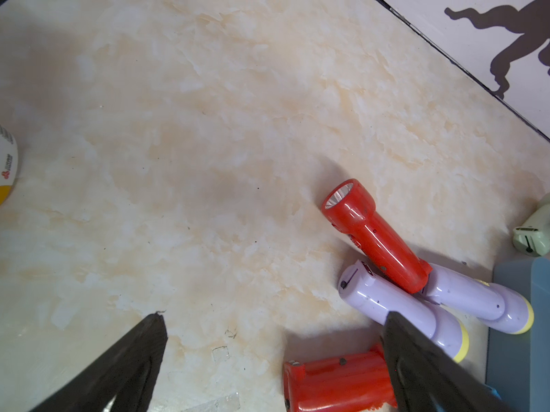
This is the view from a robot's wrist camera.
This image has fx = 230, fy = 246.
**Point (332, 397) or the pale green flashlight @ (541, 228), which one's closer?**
point (332, 397)

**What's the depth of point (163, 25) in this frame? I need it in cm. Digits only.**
23

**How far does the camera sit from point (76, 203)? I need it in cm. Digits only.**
18

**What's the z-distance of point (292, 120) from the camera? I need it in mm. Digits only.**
254

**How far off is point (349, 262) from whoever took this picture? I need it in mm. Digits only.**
243

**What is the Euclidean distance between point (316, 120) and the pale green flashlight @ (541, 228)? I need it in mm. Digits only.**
327

